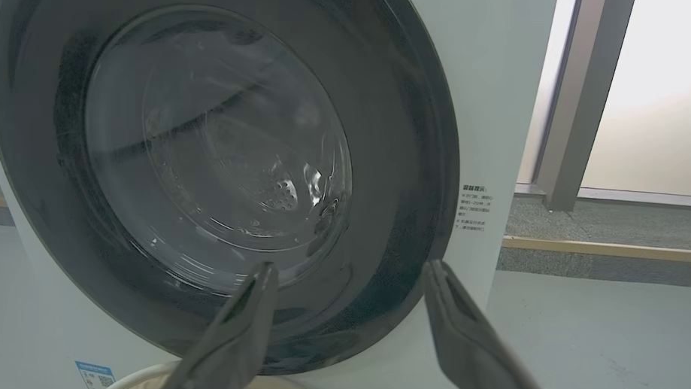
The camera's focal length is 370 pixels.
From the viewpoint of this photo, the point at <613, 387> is 71.9 cm away.
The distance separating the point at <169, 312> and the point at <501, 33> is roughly 46.6 cm.
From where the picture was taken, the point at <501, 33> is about 31.6 cm away.
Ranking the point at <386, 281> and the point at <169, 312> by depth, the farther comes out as the point at <169, 312>.
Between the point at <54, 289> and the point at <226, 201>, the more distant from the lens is the point at <54, 289>.
